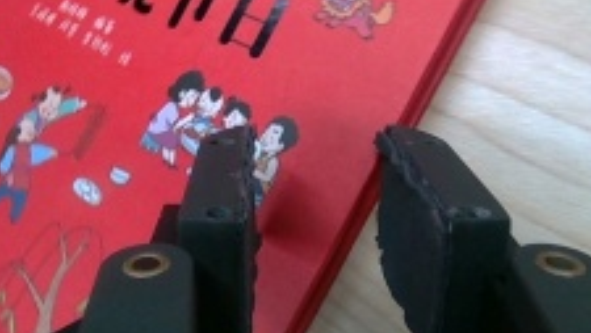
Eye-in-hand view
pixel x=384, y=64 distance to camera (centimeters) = 10
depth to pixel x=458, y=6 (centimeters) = 11
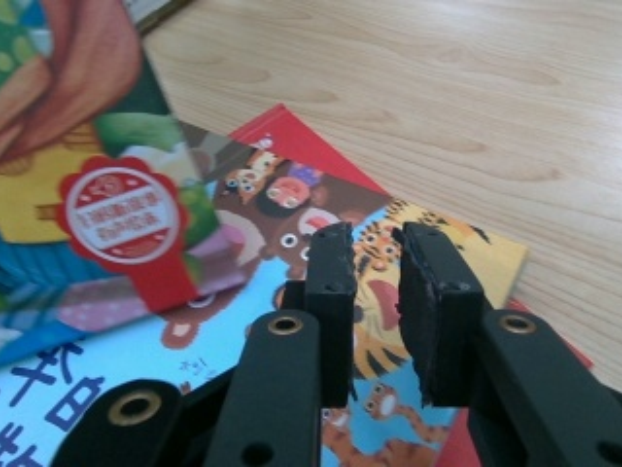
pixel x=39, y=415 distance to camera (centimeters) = 14
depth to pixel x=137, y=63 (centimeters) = 12
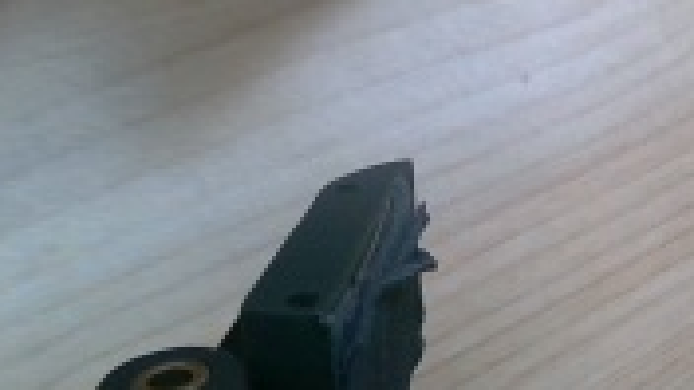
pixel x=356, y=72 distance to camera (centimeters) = 16
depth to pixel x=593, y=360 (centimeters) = 16
